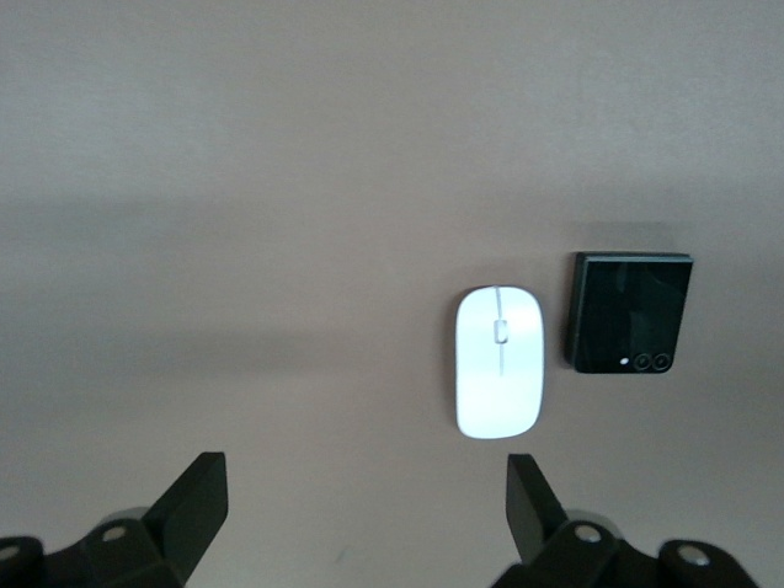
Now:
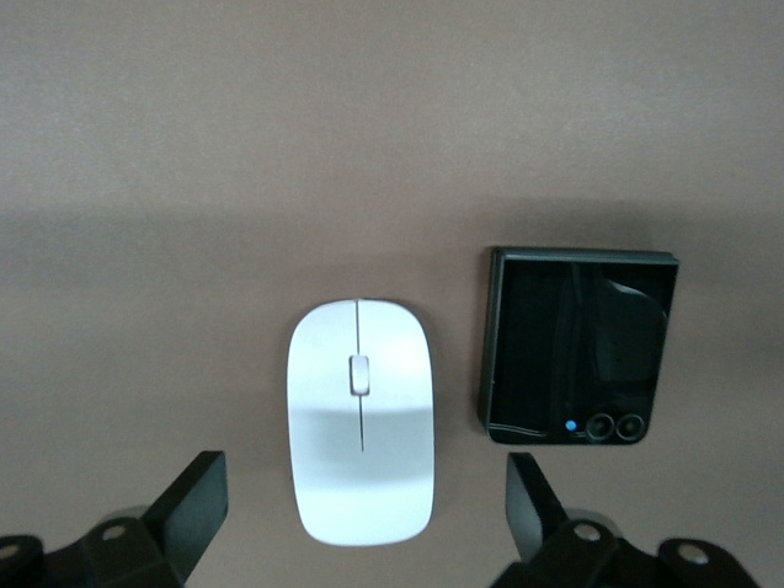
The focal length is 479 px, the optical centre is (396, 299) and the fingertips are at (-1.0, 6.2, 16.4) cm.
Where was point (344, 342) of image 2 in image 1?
[491, 313]
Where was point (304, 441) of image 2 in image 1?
[467, 367]
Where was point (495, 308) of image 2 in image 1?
[580, 291]
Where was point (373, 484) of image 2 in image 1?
[506, 395]
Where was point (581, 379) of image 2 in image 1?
[631, 333]
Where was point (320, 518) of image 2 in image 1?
[473, 417]
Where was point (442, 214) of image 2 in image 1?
[547, 232]
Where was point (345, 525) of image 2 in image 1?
[487, 422]
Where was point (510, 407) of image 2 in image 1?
[588, 350]
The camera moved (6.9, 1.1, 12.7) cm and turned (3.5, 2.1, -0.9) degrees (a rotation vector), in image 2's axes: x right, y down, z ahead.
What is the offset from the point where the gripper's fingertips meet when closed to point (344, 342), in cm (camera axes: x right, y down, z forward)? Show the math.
Same point in image 1: (491, 313)
Lens distortion: small
Without the rotation = (491, 313) rotated by (-3.5, -2.1, 0.9) degrees = (473, 344)
Parallax in x = 473 − 344 = 129 px
Pixels from centre = 473 − 396 = 77 px
Depth = (focal length × move right − pixels from centre × move ahead) / parallax = (479 × 6.9 − 77 × 12.7) / 129 = (3305.1 − 977.9) / 129 = 2327.2 / 129 = 18.0 cm
Right of the camera = (x − centre x) × depth / focal length = (344 − 396) × 18.0 / 479 = -2.0 cm
Down from the camera = (y − centre y) × depth / focal length = (342 − 299) × 18.0 / 479 = 1.6 cm
From the fingertips = (right, down, depth) − fingertips = (-2.0, 1.6, 18.0) − (-1.0, 6.2, 16.4) = (-1.0, -4.6, 1.6) cm
Between the fingers? no
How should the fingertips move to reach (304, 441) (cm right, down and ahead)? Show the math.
Same point in image 1: (467, 367)
Lens distortion: small
Without the rotation = (467, 367) rotated by (-3.5, -2.1, 0.9) degrees = (448, 398)
Parallax in x = 448 − 304 = 144 px
Pixels from centre = 448 − 396 = 52 px
Depth = (focal length × move right − pixels from centre × move ahead) / parallax = (479 × 6.9 − 52 × 12.7) / 144 = (3305.1 − 660.4) / 144 = 2644.7 / 144 = 18.4 cm
Right of the camera = (x − centre x) × depth / focal length = (304 − 396) × 18.4 / 479 = -3.5 cm
Down from the camera = (y − centre y) × depth / focal length = (441 − 299) × 18.4 / 479 = 5.5 cm
From the fingertips = (right, down, depth) − fingertips = (-3.5, 5.5, 18.4) − (-1.0, 6.2, 16.4) = (-2.5, -0.7, 2.0) cm
Between the fingers? no
